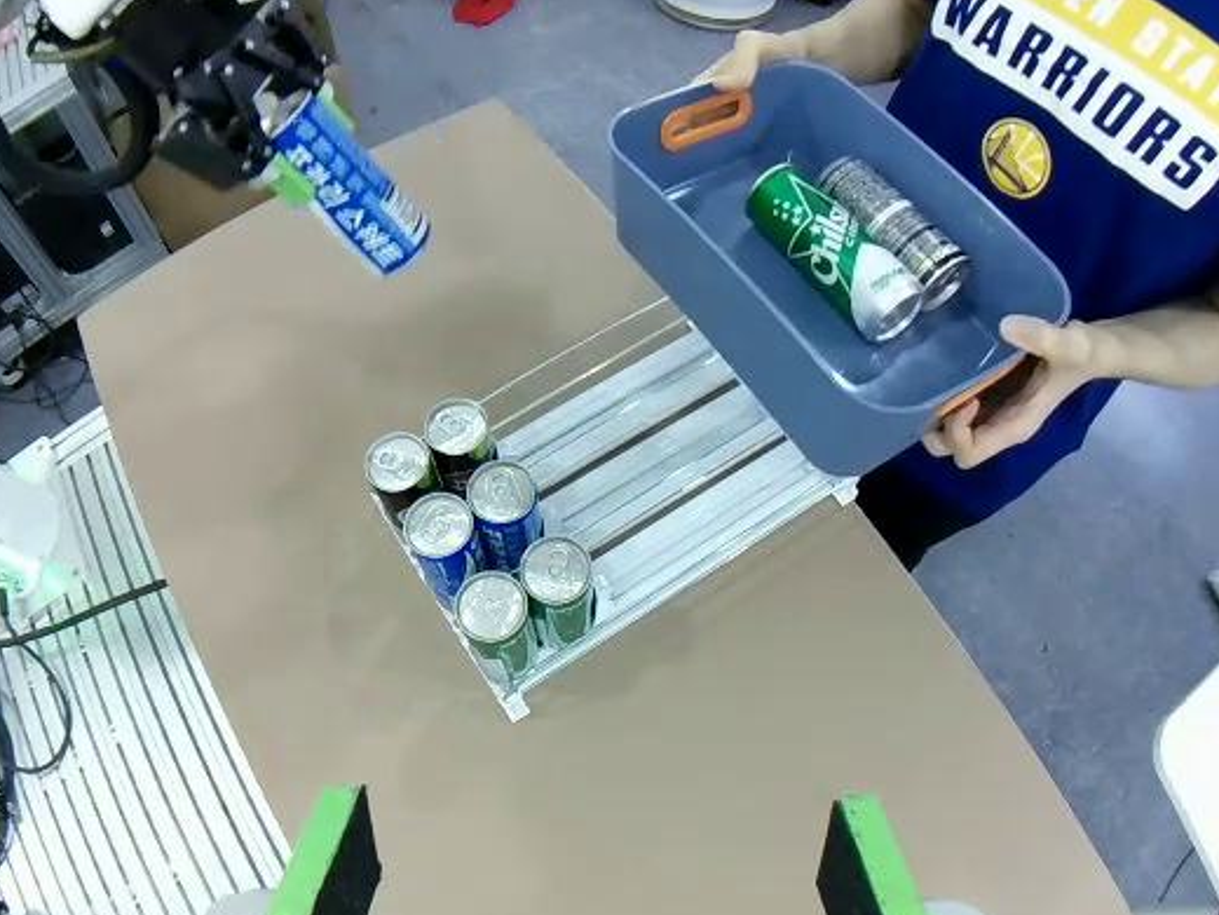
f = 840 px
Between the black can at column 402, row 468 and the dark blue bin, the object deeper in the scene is the black can.
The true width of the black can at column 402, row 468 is 0.053 metres.
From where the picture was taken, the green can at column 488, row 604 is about 0.589 metres away.
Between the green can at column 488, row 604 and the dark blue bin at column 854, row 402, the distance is 0.288 metres.
